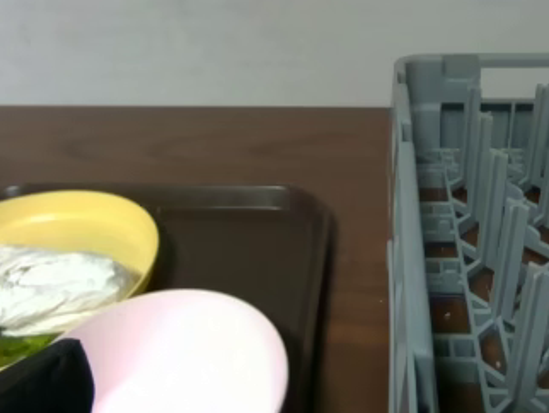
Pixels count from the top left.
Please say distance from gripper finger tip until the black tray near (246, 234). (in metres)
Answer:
0.326 m
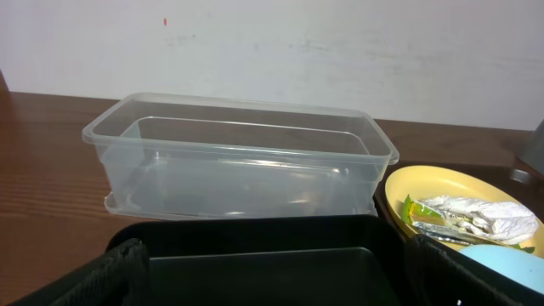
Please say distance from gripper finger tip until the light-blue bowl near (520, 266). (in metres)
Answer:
0.276 m
